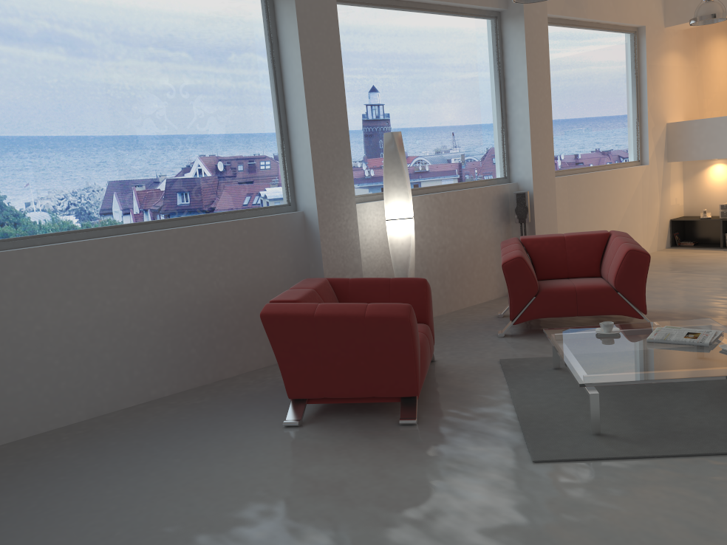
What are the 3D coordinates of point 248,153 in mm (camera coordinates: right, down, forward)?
(-915, -950, 5227)

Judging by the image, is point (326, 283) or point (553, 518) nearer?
point (553, 518)

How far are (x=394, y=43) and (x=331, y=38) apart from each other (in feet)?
3.37

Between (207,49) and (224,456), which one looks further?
(207,49)

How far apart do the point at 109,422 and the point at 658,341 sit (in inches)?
139

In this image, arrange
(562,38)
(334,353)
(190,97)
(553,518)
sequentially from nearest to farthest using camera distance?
(553,518) < (334,353) < (190,97) < (562,38)

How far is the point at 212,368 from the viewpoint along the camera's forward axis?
5.00 metres

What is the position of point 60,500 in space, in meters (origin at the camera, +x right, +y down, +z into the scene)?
(-1.52, 1.14, 3.29)

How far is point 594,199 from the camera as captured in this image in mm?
8068

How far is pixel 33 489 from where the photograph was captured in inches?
135

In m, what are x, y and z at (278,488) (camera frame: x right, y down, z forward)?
(-0.41, 1.05, 3.19)

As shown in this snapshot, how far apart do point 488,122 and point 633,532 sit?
16.9 feet

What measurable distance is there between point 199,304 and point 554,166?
4.27 metres

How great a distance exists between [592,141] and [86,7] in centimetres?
605

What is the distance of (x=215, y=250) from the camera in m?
4.96

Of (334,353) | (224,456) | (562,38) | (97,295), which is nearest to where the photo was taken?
(224,456)

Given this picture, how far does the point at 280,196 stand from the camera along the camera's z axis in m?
5.43

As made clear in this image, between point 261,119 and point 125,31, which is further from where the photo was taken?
point 261,119

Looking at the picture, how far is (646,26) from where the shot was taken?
337 inches

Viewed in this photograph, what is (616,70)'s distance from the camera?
27.6 feet

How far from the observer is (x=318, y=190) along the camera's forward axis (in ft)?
17.3

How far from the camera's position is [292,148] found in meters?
5.39

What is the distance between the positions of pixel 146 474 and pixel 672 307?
15.5 feet
